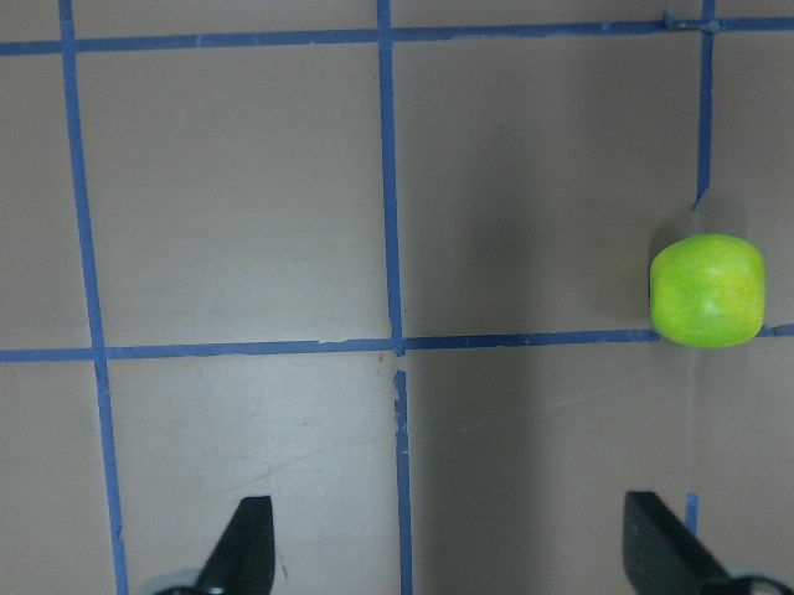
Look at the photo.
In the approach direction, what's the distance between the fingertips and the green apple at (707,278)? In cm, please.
23.8 cm.
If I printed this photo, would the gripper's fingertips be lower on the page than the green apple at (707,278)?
Yes.
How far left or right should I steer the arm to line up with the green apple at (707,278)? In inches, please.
7.7 in to the right.
